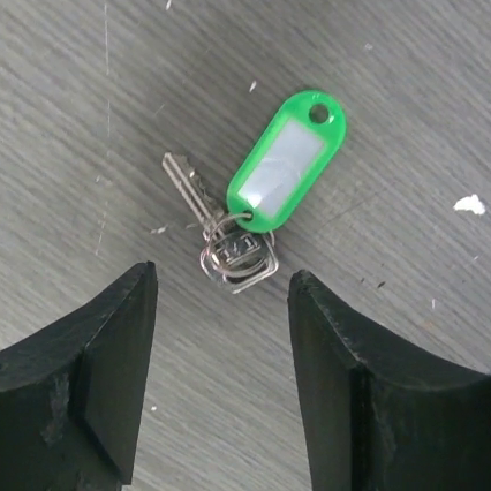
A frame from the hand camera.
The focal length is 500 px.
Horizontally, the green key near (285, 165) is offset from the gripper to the right.
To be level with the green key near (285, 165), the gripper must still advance 1 in.
